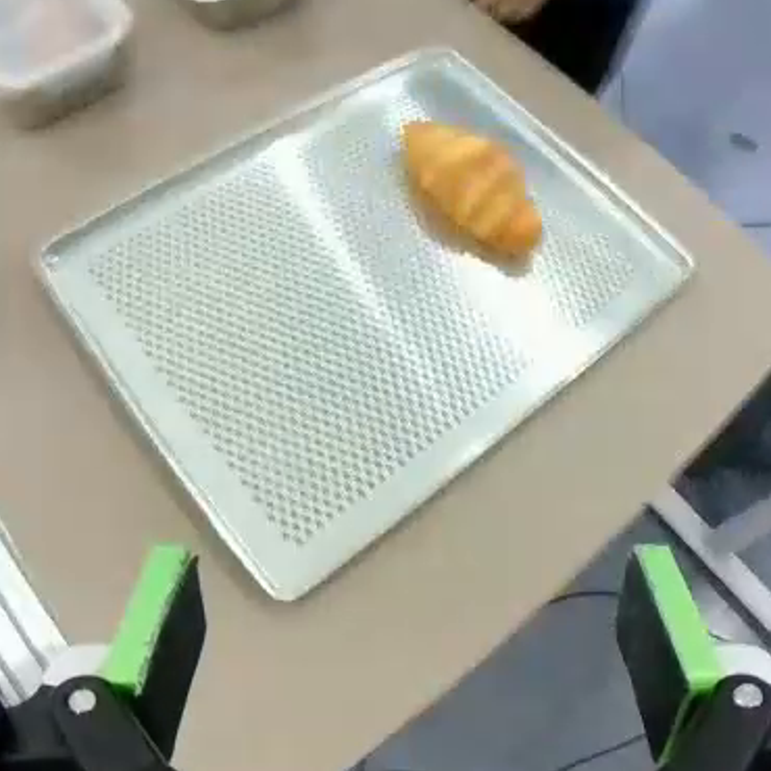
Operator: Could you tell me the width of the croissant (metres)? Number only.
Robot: 0.067
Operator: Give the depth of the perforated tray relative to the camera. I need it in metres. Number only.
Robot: 0.500
